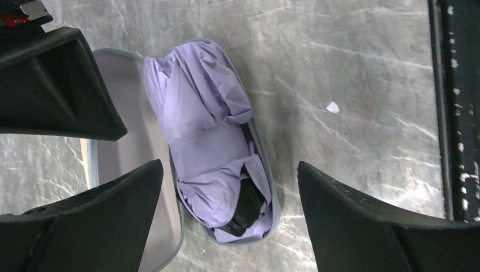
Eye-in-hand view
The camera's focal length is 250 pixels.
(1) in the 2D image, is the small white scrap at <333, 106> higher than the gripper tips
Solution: Yes
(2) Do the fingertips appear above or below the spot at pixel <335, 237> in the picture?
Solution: Above
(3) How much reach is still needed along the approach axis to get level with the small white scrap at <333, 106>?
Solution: 6.9 cm
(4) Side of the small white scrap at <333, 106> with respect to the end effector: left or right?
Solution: Right
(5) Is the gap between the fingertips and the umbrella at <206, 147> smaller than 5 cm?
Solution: Yes
